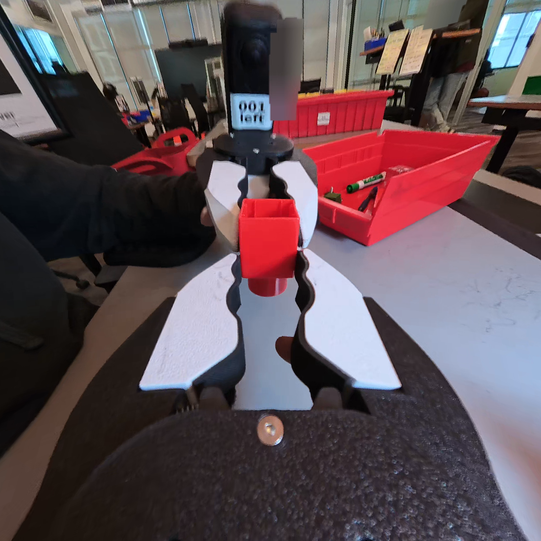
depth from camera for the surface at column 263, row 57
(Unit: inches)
6.7 in.
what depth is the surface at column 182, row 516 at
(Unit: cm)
3.9 cm.
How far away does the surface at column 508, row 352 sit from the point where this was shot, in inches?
7.7 in.
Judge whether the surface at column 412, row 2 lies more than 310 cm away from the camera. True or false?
True.
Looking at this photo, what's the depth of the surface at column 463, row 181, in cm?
38.7 cm.
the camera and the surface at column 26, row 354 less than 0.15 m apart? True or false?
False.
